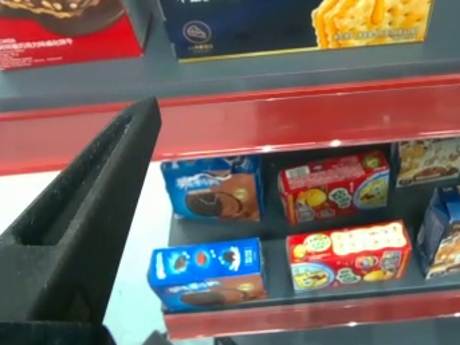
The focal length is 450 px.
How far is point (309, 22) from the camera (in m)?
0.251
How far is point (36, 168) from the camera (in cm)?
27.1
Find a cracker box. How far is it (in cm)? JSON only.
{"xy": [354, 255], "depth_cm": 52.2}
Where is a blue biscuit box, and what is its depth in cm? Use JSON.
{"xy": [203, 275], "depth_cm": 49.3}
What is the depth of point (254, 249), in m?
0.506
